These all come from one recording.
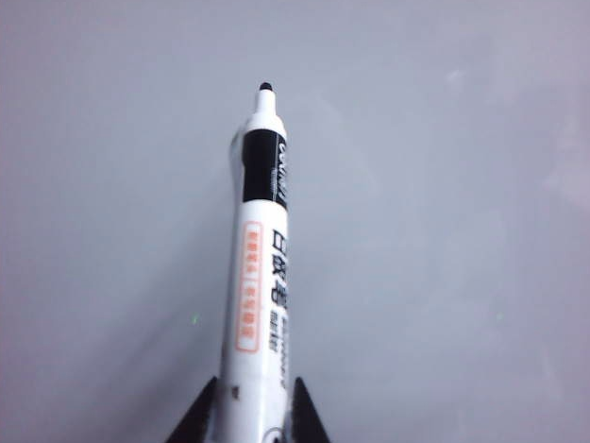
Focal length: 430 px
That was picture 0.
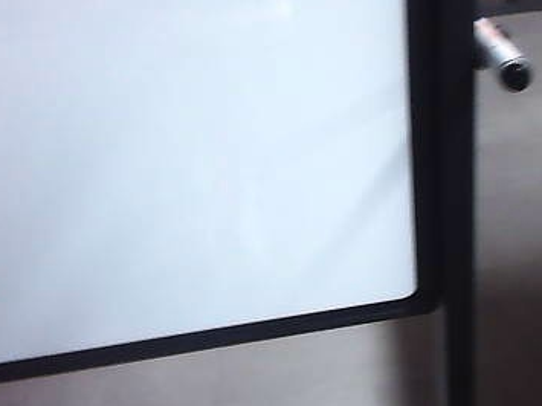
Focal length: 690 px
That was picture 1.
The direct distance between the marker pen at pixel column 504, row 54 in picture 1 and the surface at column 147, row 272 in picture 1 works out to 0.253 m.
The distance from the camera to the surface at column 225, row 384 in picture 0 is 0.087 m.
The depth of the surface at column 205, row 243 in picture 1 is 0.440 m.
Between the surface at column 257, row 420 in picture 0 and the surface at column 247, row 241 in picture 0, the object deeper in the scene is the surface at column 247, row 241 in picture 0.
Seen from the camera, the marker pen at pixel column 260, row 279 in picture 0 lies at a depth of 0.098 m.
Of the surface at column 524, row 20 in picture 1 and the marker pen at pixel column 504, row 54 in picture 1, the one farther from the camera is the surface at column 524, row 20 in picture 1.
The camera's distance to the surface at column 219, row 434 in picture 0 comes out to 0.080 m.
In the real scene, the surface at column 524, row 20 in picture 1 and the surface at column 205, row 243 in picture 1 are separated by 2.947 m, point to point.
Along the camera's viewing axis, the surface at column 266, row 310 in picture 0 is 0.096 m out.
